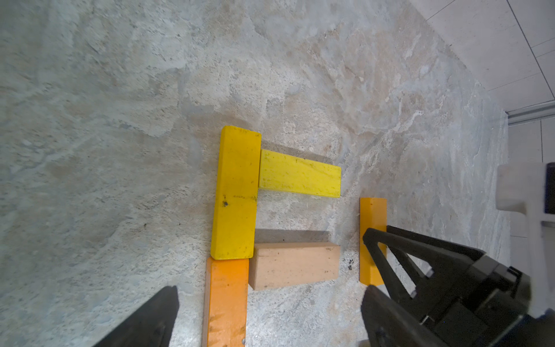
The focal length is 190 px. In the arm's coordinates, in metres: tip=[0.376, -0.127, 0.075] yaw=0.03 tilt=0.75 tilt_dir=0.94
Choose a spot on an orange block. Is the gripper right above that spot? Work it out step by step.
Orange block: at (226, 291)
Going straight down, the gripper lands at: (235, 264)
Gap right in the image ~ -0.005 m
Gap up in the image ~ -0.016 m
Image right, in the arm's axes = (cos(yaw), sin(yaw)) = (cos(0.03), sin(0.03)) = (1.000, 0.030)
Image up, in the arm's axes = (-sin(yaw), cos(yaw)) = (-0.030, 1.000)
Move = gap right * image right + gap up * image up = -0.005 * (1.000, 0.030) + (-0.016) * (-0.030, 1.000) = (-0.005, -0.016) m
Goal = tip + move = (0.376, -0.127) + (-0.005, -0.016) = (0.371, -0.143) m
Length of the move = sqrt((-0.005)**2 + (-0.016)**2) = 0.017 m
Lined up (within 0.02 m)? 0.017 < 0.02, so yes
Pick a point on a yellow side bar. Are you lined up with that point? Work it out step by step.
Yellow side bar: at (291, 174)
Going straight down, the gripper lands at: (235, 264)
Gap right in the image ~ 0.046 m
Gap up in the image ~ 0.063 m
Image right, in the arm's axes = (cos(yaw), sin(yaw)) = (cos(0.03), sin(0.03)) = (1.000, 0.030)
Image up, in the arm's axes = (-sin(yaw), cos(yaw)) = (-0.030, 1.000)
Move = gap right * image right + gap up * image up = 0.046 * (1.000, 0.030) + 0.063 * (-0.030, 1.000) = (0.044, 0.064) m
Goal = tip + move = (0.376, -0.127) + (0.044, 0.064) = (0.420, -0.063) m
Length of the move = sqrt(0.044**2 + 0.064**2) = 0.078 m
Lined up (within 0.02 m)? 0.078 >= 0.02, so no
